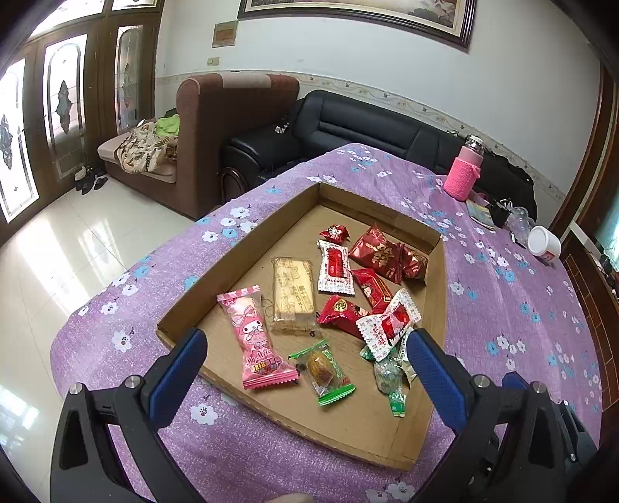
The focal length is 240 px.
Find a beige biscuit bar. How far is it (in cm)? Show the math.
Position in the image: (292, 294)
Endpoints: (273, 294), (314, 293)
Size in pixels = √((314 - 273)² + (294 - 293)²) = 41 px
Physical size ≈ 3.8 cm
Depth = focal length × physical size / size in pixels = 240 × 3.8 / 41 = 22.2 cm
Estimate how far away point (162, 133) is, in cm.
149.5
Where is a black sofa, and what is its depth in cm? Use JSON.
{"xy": [368, 128], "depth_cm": 132.1}
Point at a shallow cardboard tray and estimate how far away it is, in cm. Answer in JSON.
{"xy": [240, 248], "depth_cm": 22.2}
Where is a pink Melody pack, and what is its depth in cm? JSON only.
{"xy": [257, 341], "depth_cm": 16.3}
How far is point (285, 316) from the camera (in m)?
0.198
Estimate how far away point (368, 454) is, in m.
0.104
